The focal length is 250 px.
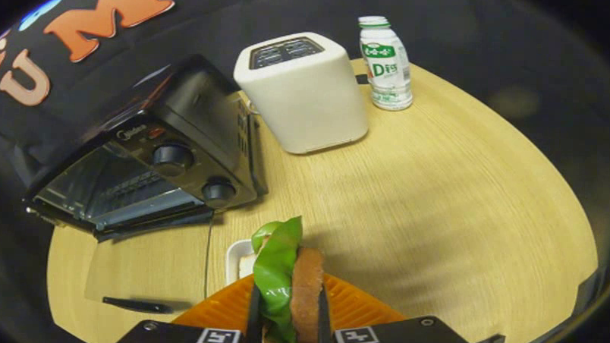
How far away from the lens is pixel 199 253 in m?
0.284

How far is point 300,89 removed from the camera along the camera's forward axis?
23.6 cm

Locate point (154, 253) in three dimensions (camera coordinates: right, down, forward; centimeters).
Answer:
(-23.1, 14.0, 31.2)

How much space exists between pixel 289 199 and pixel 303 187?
0.025 meters

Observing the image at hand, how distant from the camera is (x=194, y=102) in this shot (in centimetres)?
21.6

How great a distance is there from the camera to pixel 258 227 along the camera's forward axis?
278mm

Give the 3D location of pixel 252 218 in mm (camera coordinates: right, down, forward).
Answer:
(-63, 64, 289)

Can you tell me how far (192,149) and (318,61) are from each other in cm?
14.5

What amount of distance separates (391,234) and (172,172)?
215 mm

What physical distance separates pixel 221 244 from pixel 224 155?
13.5 cm

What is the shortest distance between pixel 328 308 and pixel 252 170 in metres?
0.202

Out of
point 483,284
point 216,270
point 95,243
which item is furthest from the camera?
point 95,243

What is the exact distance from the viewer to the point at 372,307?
0.091 metres

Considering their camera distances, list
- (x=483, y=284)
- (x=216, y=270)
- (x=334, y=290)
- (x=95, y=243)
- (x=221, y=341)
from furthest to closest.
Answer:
(x=95, y=243) > (x=216, y=270) > (x=483, y=284) > (x=334, y=290) > (x=221, y=341)

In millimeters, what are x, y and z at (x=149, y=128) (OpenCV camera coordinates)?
(-121, -42, 167)

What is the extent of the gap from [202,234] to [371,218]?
8.48 inches

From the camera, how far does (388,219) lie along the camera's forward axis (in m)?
0.236

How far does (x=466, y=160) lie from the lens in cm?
25.2

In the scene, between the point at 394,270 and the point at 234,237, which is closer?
the point at 394,270

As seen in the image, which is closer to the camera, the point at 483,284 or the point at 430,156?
the point at 483,284

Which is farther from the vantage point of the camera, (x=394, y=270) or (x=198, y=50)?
(x=198, y=50)

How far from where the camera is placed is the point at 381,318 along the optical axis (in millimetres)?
81

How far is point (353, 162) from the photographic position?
0.296m
